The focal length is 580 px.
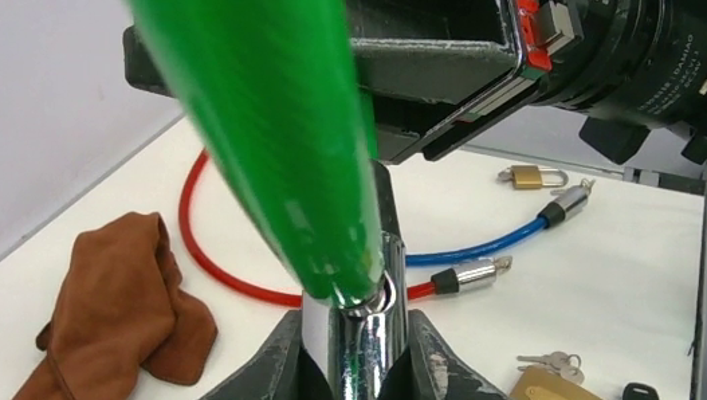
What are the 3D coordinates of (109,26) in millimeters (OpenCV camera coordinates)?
(-316, -223, 774)

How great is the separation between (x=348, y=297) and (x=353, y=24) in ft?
0.20

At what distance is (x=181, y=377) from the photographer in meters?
0.50

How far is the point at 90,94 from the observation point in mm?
766

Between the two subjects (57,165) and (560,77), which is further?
(57,165)

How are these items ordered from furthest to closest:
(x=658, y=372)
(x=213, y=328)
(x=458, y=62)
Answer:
1. (x=213, y=328)
2. (x=658, y=372)
3. (x=458, y=62)

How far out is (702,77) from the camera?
21.3 centimetres

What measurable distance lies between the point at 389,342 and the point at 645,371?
43.7 centimetres

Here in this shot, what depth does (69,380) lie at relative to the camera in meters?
0.48

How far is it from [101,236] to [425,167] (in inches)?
15.00

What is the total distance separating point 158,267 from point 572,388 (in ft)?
1.29

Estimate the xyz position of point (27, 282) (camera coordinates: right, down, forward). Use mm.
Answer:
(-351, 90, 623)

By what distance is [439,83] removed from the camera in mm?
138

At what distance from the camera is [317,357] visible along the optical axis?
0.12m

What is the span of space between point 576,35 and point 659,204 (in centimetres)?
57.0

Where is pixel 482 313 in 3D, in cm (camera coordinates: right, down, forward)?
(12.1, 10.6, 53.3)

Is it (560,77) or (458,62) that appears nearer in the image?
(458,62)

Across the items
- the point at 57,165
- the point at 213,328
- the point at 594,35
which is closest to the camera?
the point at 594,35

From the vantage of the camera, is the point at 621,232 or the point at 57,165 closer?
the point at 621,232

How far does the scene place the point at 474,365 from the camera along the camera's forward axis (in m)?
0.49

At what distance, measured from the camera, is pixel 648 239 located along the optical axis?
59.3cm

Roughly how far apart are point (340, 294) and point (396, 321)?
18mm

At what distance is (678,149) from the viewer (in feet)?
2.32
